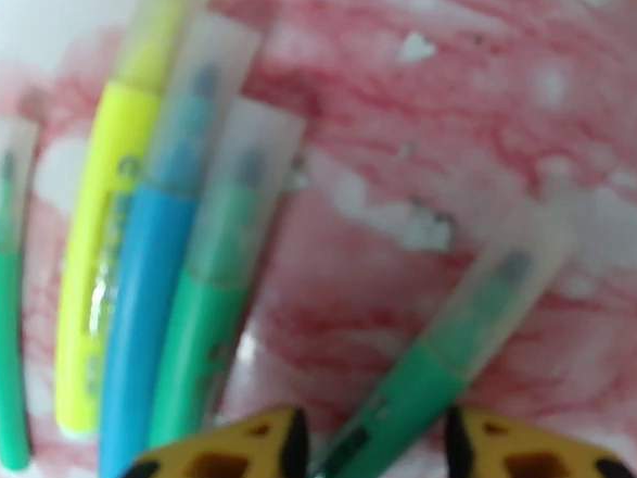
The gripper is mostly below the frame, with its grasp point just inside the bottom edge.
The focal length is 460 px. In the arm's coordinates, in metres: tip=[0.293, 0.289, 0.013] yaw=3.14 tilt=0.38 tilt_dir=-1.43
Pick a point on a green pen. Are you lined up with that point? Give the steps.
Green pen: at (425, 385)
Where the gripper would land: (390, 432)
Offset right in the picture ≈ 0.007 m
Offset up in the picture ≈ 0.014 m
Picture right, in the arm's axes = (cos(yaw), sin(yaw)) = (cos(3.14), sin(3.14)) = (-1.000, 0.002)
Picture up, in the arm's axes = (-sin(yaw), cos(yaw)) = (-0.002, -1.000)
Move = offset right × picture right + offset up × picture up = 0.007 × (-1.000, 0.002) + 0.014 × (-0.002, -1.000) = (-0.007, -0.014) m
Goal = tip + move = (0.293, 0.289) + (-0.007, -0.014) = (0.286, 0.275) m
Distance to move = √((-0.007)² + (-0.014)²) = 0.016 m
Lined up (within 0.02 m)? 0.016 < 0.02, so yes
